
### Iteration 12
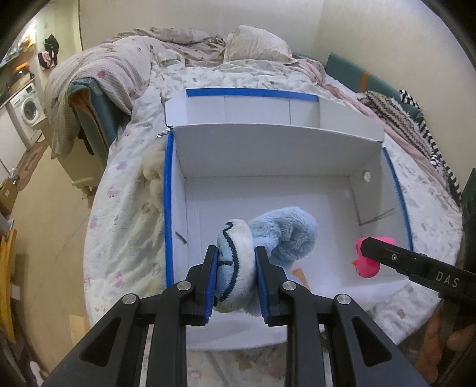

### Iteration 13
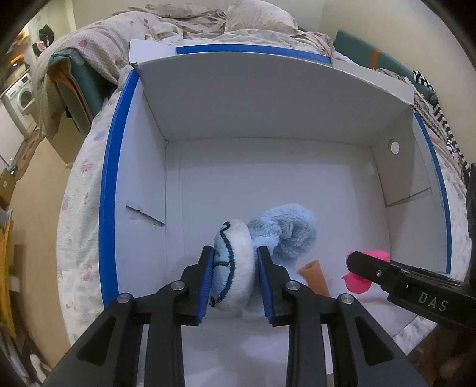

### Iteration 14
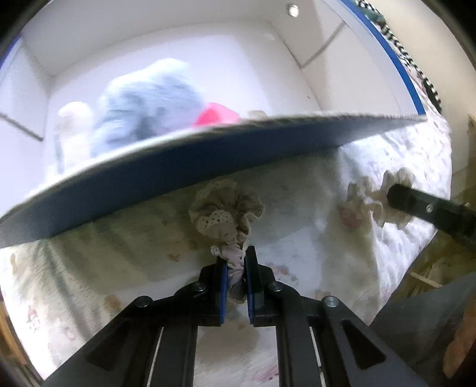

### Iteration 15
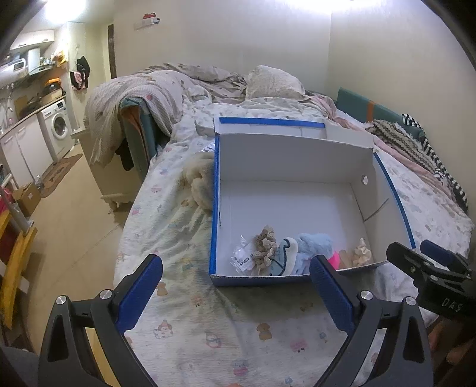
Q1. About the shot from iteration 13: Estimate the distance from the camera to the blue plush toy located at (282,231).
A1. about 132 mm

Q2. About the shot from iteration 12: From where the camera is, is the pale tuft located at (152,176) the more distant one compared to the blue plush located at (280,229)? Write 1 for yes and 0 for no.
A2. 1

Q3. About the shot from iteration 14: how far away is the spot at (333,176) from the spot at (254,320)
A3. about 152 mm

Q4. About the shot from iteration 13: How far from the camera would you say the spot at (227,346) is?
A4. about 153 mm

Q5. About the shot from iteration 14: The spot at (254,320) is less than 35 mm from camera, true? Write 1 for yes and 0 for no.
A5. 0

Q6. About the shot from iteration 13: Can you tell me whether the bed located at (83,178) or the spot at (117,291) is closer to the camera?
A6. the spot at (117,291)

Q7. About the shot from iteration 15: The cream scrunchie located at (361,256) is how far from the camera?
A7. about 283 mm

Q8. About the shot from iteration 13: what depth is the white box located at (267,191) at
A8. about 212 mm

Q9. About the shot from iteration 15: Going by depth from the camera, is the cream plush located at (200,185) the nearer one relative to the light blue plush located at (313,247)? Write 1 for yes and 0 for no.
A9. 0

